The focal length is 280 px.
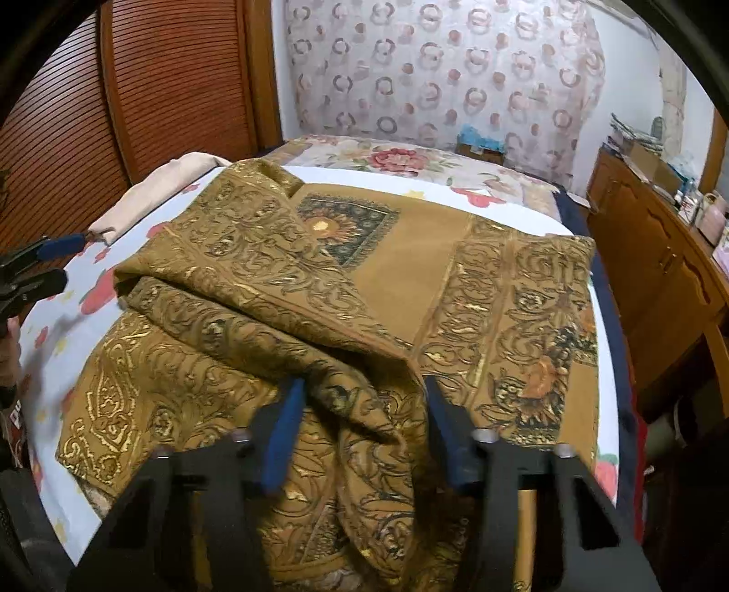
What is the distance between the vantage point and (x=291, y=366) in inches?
4.16

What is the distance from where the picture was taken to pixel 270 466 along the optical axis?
0.215 ft

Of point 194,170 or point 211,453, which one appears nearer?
point 211,453

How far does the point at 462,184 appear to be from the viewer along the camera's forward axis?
0.911 metres

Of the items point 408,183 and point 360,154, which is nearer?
point 408,183

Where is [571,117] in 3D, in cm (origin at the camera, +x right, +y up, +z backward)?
(132.6, 124.1, -111.7)

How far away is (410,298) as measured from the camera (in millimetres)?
163

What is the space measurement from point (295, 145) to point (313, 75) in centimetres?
104.4

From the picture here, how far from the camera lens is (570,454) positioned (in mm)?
60

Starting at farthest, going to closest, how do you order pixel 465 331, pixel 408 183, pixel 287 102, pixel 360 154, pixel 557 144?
pixel 287 102 > pixel 557 144 > pixel 360 154 > pixel 408 183 > pixel 465 331

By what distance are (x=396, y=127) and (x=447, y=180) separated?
1.125 metres

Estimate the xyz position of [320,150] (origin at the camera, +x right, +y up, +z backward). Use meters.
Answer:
(-0.201, 0.708, -1.108)

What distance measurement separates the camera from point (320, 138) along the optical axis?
3.976 ft

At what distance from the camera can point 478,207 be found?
24.6 centimetres

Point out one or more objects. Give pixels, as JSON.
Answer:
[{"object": "wooden slatted door", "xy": [136, 91]}]

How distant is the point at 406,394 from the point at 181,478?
3.57 inches

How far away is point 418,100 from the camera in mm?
1500

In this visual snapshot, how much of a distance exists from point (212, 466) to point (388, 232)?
186mm
